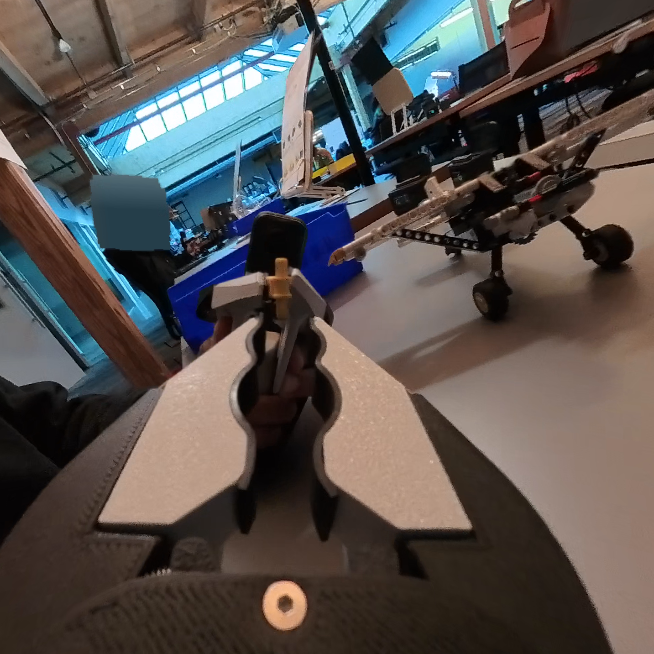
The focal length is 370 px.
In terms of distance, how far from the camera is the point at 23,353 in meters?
3.82

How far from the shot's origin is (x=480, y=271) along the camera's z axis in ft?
1.32

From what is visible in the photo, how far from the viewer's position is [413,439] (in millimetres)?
81

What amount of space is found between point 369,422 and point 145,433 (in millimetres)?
50

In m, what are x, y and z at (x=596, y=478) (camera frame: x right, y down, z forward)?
(0.114, 0.066, 0.168)

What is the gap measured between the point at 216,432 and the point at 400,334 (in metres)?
0.29

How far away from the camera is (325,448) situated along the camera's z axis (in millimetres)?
78

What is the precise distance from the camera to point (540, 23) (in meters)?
1.88

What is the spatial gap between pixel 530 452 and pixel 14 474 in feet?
1.15

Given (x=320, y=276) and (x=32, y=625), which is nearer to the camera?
(x=32, y=625)

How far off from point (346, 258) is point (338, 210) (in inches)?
10.00

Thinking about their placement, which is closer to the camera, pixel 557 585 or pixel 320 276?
pixel 557 585

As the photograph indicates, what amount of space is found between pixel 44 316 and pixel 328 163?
158.38 inches

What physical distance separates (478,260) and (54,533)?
43.7 centimetres

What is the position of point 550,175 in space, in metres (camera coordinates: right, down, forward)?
(0.143, -0.097, 0.265)

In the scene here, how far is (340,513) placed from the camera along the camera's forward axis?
0.07m

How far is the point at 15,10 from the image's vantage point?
11.438ft

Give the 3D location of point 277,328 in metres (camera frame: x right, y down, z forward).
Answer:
(-0.029, 0.001, 0.209)

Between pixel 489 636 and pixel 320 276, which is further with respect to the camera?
pixel 320 276

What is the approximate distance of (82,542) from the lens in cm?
5.4

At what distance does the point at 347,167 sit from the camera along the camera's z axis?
4.26 metres
